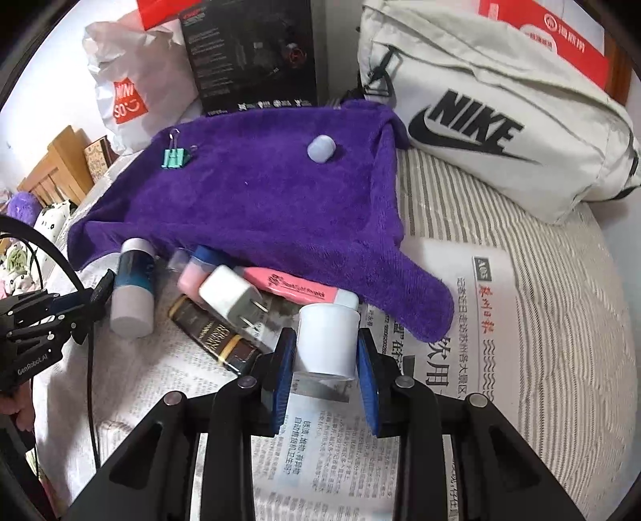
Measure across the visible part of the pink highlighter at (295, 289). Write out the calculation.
Actual size: about 1.6 cm
Edges: (292, 301), (299, 277)
Size in the image = sqrt((299 - 292)^2 + (301 - 277)^2) = 25 px
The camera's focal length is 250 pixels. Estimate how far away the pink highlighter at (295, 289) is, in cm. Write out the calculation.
Depth = focal length * actual size / size in the image = 250 * 1.6 / 25 = 16.0 cm
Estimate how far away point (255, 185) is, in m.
0.220
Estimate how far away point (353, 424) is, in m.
0.118
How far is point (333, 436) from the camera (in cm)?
11.4
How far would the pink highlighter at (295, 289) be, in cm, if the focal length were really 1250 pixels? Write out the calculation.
Depth = focal length * actual size / size in the image = 1250 * 1.6 / 25 = 80.0 cm
